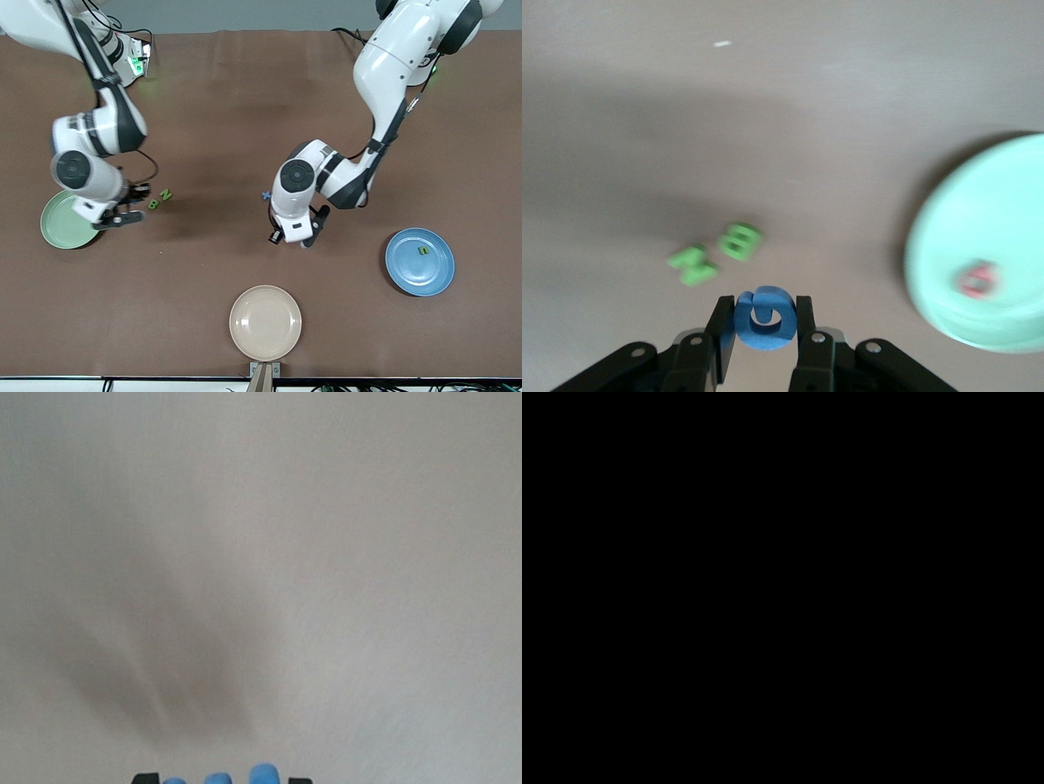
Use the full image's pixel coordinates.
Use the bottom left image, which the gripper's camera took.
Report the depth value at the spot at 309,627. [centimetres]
I'd say 19.9 cm.

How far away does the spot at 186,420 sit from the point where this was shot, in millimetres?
Looks like 189 mm.

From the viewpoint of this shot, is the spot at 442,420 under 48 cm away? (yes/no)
yes

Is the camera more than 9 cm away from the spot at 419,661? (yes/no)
yes

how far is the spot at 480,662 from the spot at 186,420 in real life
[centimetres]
Roughly 14.4 cm.

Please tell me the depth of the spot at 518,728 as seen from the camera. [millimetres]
209 mm, roughly.

